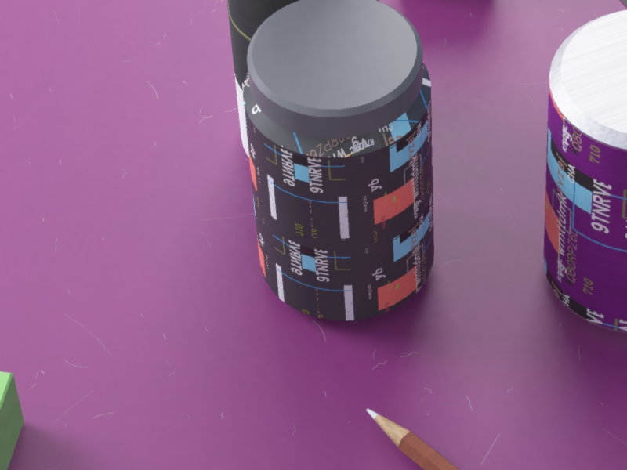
What's the depth to the jar at 341,157?
Options: 55.1 centimeters | 88.4 centimeters
88.4 centimeters
What is the direct line distance between the point at 373,239 and the jar at 341,157?
Options: 4.9 centimeters | 3.0 centimeters
4.9 centimeters
Distance of the point at 237,122 from the lens?
Options: 103.6 centimeters | 54.5 centimeters
103.6 centimeters
What's the range from the camera to the point at 196,353?
Options: 95.4 centimeters | 145.3 centimeters
95.4 centimeters
